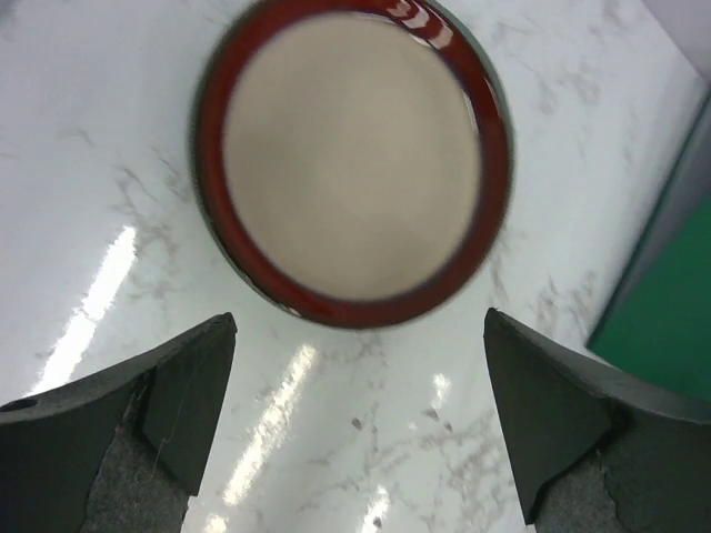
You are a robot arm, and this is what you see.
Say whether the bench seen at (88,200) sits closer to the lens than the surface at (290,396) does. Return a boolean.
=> True
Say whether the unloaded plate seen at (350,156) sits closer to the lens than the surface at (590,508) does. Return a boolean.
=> False
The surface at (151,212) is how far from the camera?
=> Around 0.250 m
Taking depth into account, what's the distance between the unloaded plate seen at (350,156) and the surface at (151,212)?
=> Around 0.120 m
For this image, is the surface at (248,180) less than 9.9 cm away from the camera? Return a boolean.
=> False
